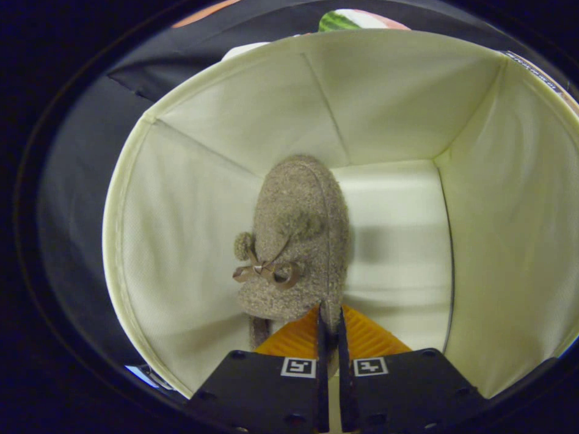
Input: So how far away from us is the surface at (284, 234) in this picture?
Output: Approx. 13.7 centimeters.
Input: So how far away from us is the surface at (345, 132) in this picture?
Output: Approx. 12.5 centimeters.
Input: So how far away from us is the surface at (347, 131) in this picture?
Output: Approx. 12.4 centimeters.
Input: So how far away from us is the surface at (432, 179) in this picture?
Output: Approx. 15.0 centimeters.
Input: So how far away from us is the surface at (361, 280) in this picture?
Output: Approx. 15.4 centimeters.
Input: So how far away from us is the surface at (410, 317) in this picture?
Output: Approx. 12.5 centimeters.
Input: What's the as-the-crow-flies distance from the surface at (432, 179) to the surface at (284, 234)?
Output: Approx. 15.1 centimeters.
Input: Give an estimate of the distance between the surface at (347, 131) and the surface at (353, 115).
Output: Approx. 2.0 centimeters.
